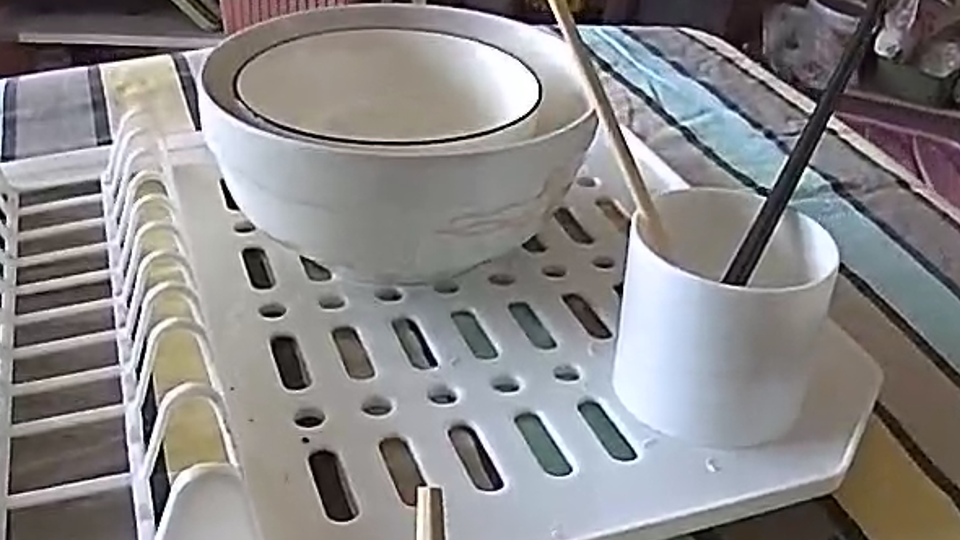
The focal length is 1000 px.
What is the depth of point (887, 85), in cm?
149.1
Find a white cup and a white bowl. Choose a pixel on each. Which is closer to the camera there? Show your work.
White cup: pixel (710, 363), depth ≈ 29.7 cm
White bowl: pixel (420, 202), depth ≈ 32.7 cm
Depths: 29.7 < 32.7
Closer to the camera: white cup
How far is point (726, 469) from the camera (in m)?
0.31
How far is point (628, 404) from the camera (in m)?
0.33
